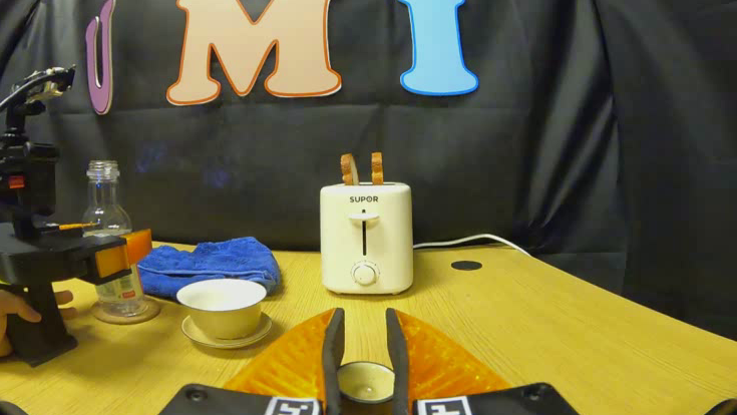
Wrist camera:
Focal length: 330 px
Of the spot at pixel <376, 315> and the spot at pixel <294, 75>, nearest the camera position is the spot at pixel <376, 315>.
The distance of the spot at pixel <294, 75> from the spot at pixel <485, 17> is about 47 centimeters.
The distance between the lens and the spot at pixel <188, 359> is 24 centimeters.
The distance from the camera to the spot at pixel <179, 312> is 34 centimeters.
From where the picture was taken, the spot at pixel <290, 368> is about 9 centimeters away.
